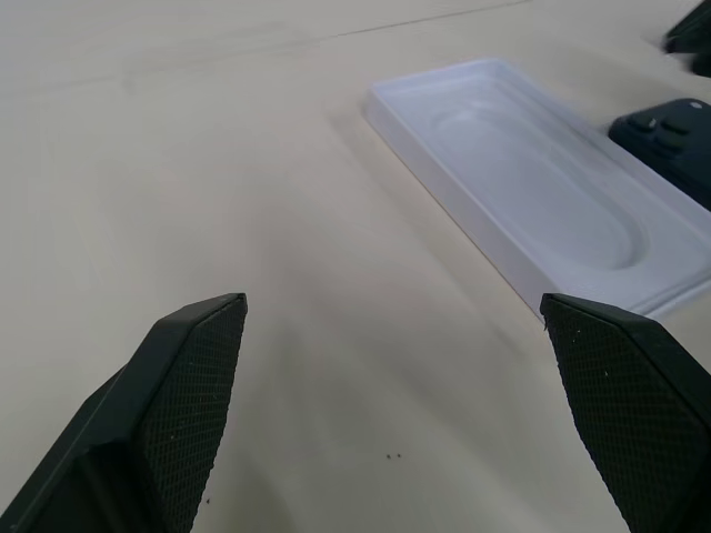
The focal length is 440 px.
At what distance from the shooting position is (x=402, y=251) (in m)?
0.183

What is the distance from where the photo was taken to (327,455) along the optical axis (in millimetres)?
126

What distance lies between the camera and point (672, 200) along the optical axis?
0.683 ft

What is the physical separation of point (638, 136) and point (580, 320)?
194mm

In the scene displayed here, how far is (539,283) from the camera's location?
6.82 inches

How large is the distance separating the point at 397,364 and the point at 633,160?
0.173 metres

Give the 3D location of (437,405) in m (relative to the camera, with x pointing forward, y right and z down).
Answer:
(0.139, 0.026, 0.044)

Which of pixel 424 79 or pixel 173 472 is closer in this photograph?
pixel 173 472

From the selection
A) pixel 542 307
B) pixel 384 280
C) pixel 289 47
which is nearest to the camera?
pixel 542 307

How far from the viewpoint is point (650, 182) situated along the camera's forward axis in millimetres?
215

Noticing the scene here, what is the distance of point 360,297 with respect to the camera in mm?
166

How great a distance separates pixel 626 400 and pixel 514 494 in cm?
6.1

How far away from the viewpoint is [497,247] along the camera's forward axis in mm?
185

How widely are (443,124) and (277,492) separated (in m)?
0.195

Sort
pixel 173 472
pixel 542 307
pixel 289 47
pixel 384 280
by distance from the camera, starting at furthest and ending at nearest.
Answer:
pixel 289 47, pixel 384 280, pixel 542 307, pixel 173 472

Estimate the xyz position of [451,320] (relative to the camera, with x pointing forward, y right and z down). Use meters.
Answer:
(0.162, 0.035, 0.019)

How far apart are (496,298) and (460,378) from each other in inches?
1.56

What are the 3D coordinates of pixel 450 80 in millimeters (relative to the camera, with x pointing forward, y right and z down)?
(260, 56, -114)

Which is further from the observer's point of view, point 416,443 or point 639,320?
point 416,443

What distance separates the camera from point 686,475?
5.9cm

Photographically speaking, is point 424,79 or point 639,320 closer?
point 639,320

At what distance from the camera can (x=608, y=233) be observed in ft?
0.640

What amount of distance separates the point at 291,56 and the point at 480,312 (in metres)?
0.210
